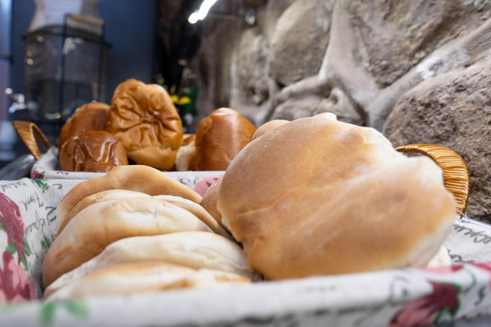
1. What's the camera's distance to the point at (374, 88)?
537 millimeters.
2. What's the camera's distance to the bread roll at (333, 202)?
312 millimeters.
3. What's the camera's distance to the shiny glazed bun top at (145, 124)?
623 millimeters.
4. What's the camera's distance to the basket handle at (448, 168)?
391 millimeters.
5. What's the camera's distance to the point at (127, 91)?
633 millimeters.
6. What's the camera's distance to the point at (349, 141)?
332 millimeters.
